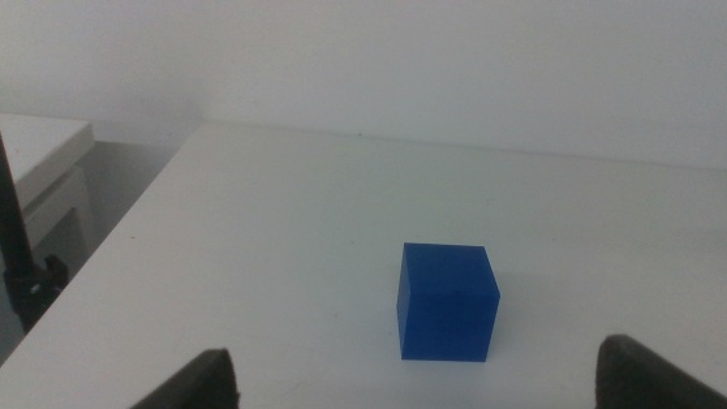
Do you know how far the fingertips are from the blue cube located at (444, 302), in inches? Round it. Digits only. 8
